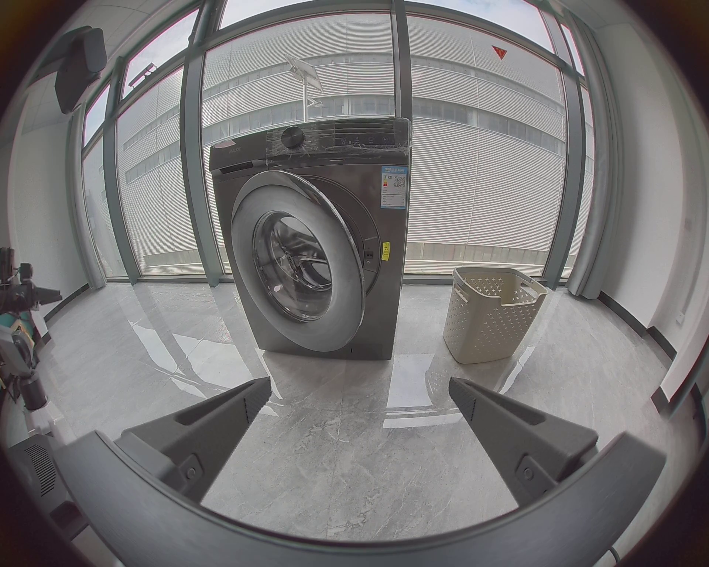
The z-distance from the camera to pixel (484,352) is 678 mm.
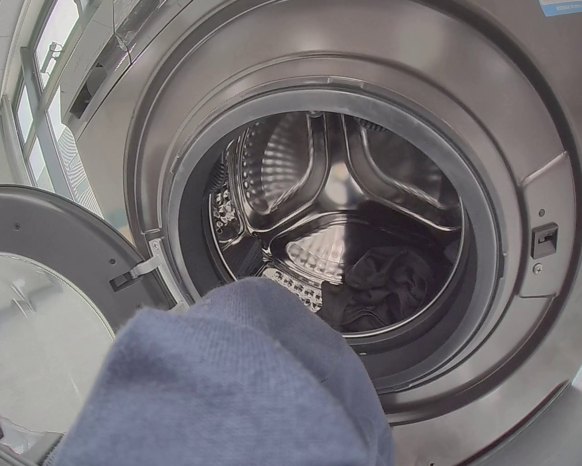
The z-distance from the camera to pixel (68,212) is 204 mm.
